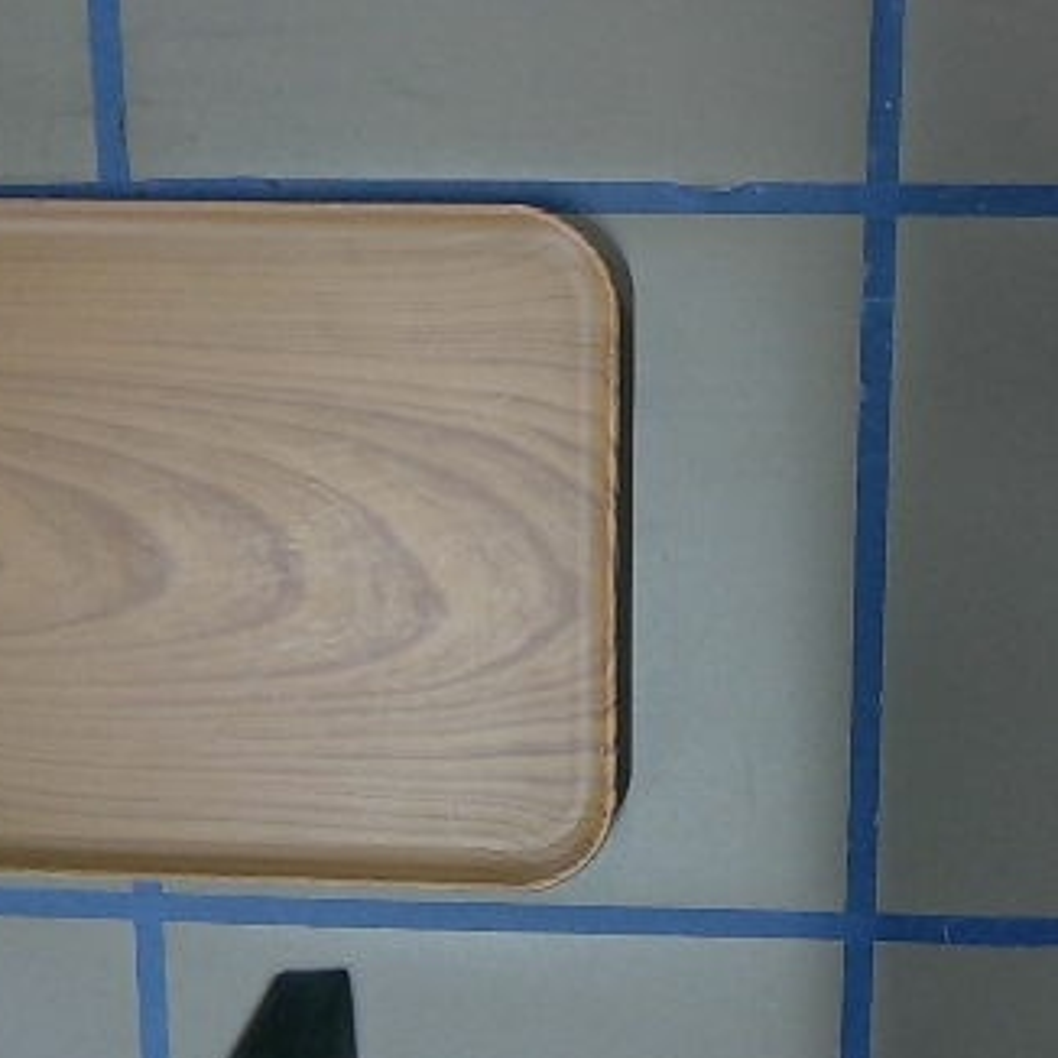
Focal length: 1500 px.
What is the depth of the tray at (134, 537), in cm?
50.3
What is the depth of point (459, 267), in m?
0.475
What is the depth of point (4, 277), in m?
0.482
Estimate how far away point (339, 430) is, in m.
0.484
